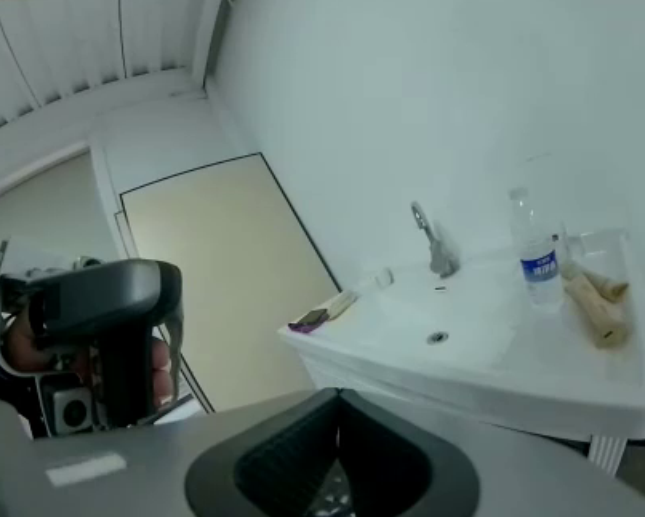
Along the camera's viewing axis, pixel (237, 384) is 107 cm out.
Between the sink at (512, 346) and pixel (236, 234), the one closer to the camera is the sink at (512, 346).
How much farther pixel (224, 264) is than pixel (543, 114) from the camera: 84 cm.
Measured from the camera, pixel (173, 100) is 166 cm away.
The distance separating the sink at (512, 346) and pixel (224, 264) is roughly 123 cm.
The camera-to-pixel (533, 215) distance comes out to 30 cm.
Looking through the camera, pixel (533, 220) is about 30 cm away.
